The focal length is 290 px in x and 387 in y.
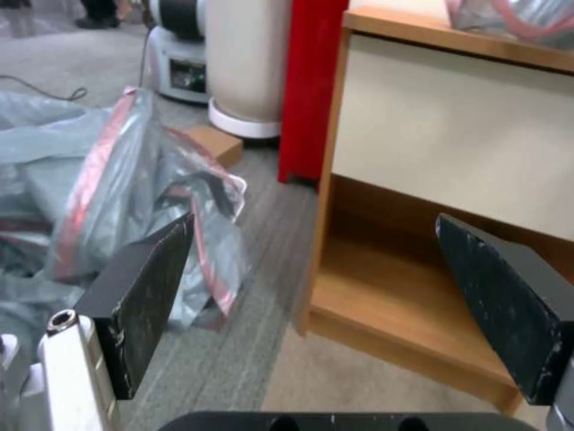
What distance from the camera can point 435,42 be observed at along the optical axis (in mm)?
324

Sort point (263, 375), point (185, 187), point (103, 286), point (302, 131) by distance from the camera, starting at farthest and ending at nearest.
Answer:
point (302, 131), point (185, 187), point (263, 375), point (103, 286)

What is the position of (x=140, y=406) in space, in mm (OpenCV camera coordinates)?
(-234, 225, 465)

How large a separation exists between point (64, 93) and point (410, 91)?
1682mm

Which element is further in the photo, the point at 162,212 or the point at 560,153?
the point at 162,212

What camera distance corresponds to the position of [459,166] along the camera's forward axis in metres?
0.38

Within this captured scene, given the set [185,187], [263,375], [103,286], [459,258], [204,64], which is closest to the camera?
[103,286]

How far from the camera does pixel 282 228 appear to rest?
0.83 m

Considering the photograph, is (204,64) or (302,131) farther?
(204,64)

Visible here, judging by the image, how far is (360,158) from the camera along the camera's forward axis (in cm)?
41.4

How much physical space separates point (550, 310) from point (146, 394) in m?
0.54

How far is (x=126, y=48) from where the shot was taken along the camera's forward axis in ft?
7.02

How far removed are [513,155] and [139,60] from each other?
216.1cm

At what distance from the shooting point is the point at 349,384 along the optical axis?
0.53 metres

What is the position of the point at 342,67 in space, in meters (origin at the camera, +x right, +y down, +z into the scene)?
(0.069, -0.144, 0.378)

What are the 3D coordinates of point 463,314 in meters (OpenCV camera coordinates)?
(0.344, 0.144, 0.581)

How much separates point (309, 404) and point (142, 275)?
18.84 inches

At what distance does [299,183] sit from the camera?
1021mm

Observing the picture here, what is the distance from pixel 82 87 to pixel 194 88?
2.057 feet

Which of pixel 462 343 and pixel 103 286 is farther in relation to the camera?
pixel 462 343

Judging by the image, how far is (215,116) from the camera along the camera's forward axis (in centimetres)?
114.5

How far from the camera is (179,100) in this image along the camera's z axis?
1.48 metres

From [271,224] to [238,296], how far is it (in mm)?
234
